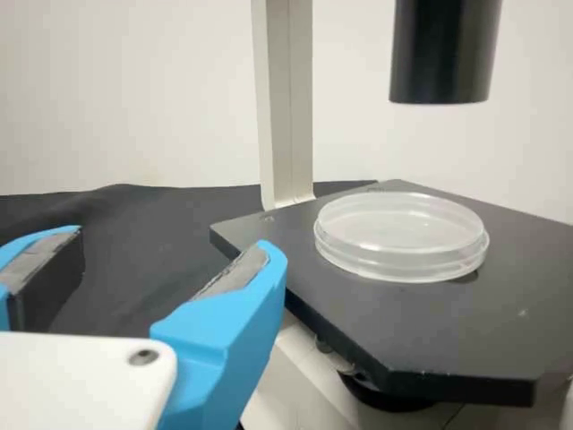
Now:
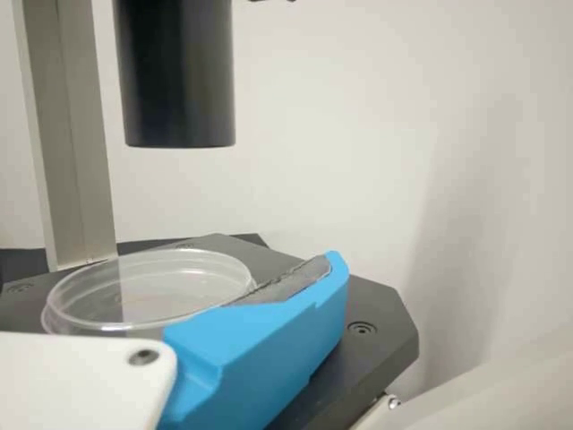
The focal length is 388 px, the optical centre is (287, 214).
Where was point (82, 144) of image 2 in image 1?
[293, 146]
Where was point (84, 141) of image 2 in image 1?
[295, 144]
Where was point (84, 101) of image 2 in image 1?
[299, 112]
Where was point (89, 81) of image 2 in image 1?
[304, 96]
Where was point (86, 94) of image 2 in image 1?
[300, 107]
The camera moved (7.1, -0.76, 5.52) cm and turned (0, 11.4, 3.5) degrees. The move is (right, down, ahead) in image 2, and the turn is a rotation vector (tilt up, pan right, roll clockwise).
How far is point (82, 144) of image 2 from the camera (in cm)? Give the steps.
In image 1: (293, 146)
Lens distortion: small
Corrected for the turn = (293, 146) rotated by (0, -11.4, -3.5) degrees = (211, 147)
Parallax in x = 211 − 82 = 129 px
Pixels from centre = 211 − 287 = -76 px
Depth = (focal length × move right − pixels from centre × move ahead) ÷ parallax = (388 × 7.1 − (-76) × 5.52) ÷ 129 = (2754.8 − (-419.52)) ÷ 129 = 3174.32 ÷ 129 = 24.6 cm
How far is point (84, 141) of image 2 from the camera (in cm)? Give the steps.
In image 1: (295, 144)
Lens distortion: small
Corrected for the turn = (295, 144) rotated by (0, -11.4, -3.5) degrees = (213, 145)
Parallax in x = 213 − 84 = 129 px
Pixels from centre = 213 − 287 = -74 px
Depth = (focal length × move right − pixels from centre × move ahead) ÷ parallax = (388 × 7.1 − (-74) × 5.52) ÷ 129 = (2754.8 − (-408.48)) ÷ 129 = 3163.28 ÷ 129 = 24.5 cm
